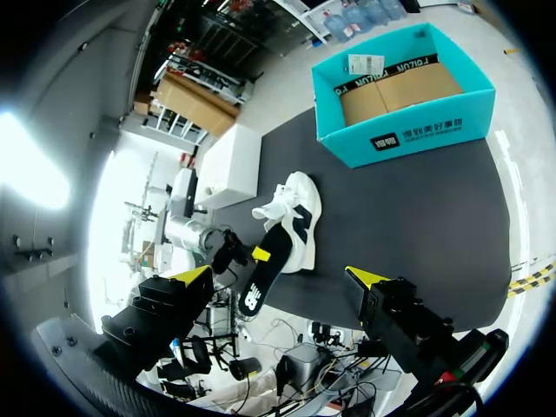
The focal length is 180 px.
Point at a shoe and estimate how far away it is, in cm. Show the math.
Location: (294, 208)
Edges: (277, 187), (314, 259)
Size in the image = sqrt((314 - 277)^2 + (259 - 187)^2) = 81 px
True size ≈ 22.4 cm
Depth = focal length * true size / size in the image = 180 * 22.4 / 81 = 49.8 cm
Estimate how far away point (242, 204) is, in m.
0.810
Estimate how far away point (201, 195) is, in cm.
91.3
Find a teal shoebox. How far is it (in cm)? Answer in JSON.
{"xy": [391, 115], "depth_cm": 24.1}
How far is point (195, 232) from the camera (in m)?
0.489
